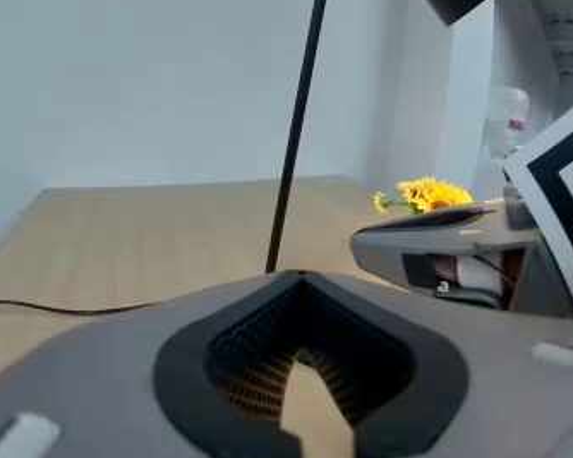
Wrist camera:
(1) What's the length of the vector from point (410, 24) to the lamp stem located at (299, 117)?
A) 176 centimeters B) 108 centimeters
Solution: B
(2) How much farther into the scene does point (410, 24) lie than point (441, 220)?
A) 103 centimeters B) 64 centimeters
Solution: B
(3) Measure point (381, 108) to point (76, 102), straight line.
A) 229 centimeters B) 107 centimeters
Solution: B
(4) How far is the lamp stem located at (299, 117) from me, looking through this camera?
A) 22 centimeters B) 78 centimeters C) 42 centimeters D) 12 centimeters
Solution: A
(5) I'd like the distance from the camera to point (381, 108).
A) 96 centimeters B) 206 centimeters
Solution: A
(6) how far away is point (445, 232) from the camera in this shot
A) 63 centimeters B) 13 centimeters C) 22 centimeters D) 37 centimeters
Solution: B
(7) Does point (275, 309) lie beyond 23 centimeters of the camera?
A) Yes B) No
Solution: B
